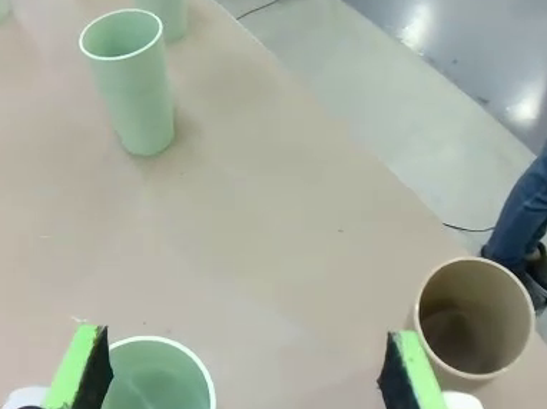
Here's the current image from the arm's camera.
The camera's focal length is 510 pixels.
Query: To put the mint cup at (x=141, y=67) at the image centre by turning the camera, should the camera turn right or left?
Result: left
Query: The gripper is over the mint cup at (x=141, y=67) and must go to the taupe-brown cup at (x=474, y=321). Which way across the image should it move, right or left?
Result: right
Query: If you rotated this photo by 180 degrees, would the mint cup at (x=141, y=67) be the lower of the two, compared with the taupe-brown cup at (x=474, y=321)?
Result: yes
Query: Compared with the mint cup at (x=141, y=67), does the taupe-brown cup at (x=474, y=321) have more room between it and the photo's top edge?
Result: yes
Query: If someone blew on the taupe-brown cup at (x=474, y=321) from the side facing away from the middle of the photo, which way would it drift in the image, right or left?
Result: left
